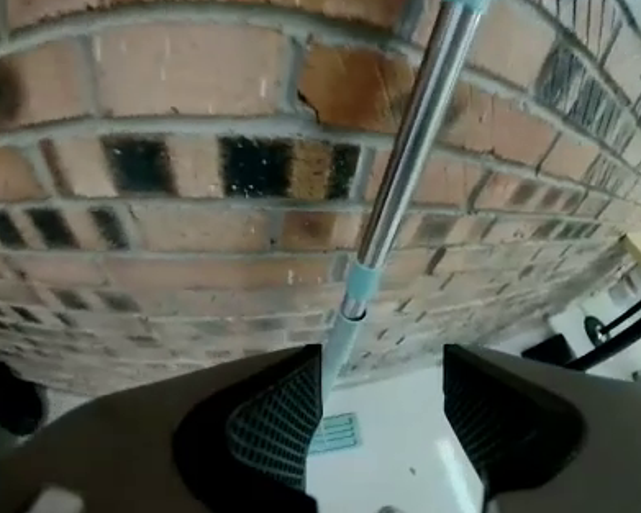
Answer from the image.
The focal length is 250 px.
(1) If I drew a straight line from the brick wall @ (179, 63) to pixel (286, 146), how long would it be?
Solution: 8 cm
(2) If I drew a straight line from pixel (271, 94) to pixel (559, 226), how long would it be?
Solution: 46 cm
(3) If I drew a straight line from pixel (299, 213) to pixel (538, 30), how long would it be?
Solution: 23 cm
(4) If I drew a straight line from pixel (510, 333) to pixel (312, 179), how long would it be?
Solution: 125 cm
(5) How far does the camera sit from the brick wall @ (179, 63)?
Solution: 10 cm
(6) Guess how far pixel (510, 333) is from the lens.
Solution: 93 cm
(7) pixel (271, 94) or pixel (299, 213) nearer to camera
Solution: pixel (271, 94)
